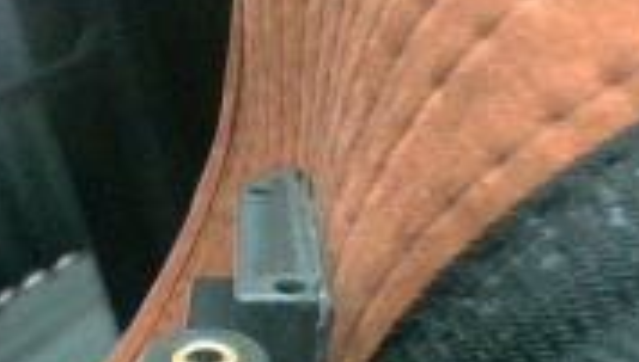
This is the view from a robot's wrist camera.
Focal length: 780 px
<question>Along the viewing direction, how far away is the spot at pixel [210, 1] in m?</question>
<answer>Depth: 1.31 m.</answer>
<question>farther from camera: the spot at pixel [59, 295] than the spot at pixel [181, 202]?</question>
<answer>Yes.</answer>
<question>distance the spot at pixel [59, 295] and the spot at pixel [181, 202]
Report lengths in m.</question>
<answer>Around 1.11 m, point to point.</answer>
